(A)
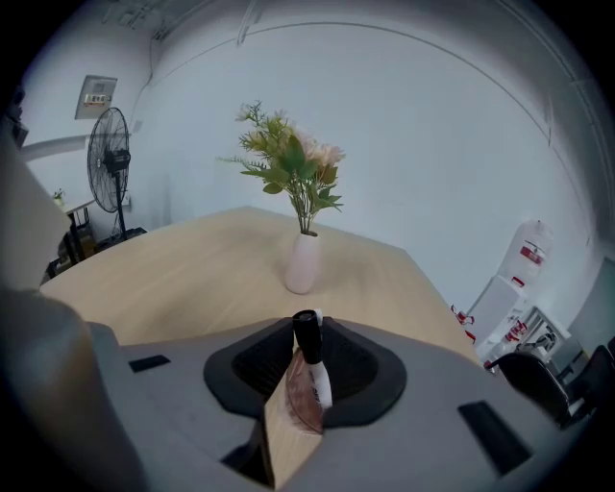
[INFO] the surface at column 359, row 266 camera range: 46.1 centimeters
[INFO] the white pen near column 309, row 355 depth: 10.3 centimeters
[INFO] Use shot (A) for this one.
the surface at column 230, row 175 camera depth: 87.4 centimeters
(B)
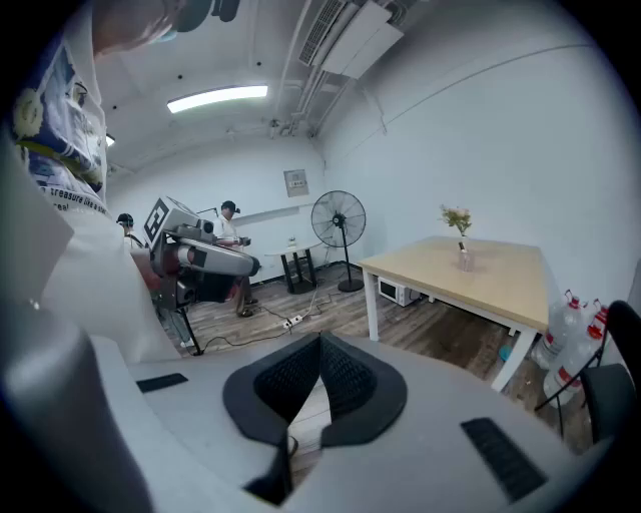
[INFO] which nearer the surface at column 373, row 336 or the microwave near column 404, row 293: The surface at column 373, row 336
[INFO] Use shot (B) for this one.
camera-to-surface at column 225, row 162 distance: 230.6 centimeters
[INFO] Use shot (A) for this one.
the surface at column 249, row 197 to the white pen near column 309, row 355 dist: 97.5 centimeters
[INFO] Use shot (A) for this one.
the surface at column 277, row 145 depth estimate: 17.5 centimeters
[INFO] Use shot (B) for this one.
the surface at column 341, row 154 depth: 237.2 centimeters
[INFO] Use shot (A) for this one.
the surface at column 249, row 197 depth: 89.9 centimeters
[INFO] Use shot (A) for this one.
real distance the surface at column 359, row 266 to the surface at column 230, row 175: 98.5 centimeters
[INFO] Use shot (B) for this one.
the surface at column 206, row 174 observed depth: 222.8 centimeters
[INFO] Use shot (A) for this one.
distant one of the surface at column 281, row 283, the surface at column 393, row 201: The surface at column 393, row 201
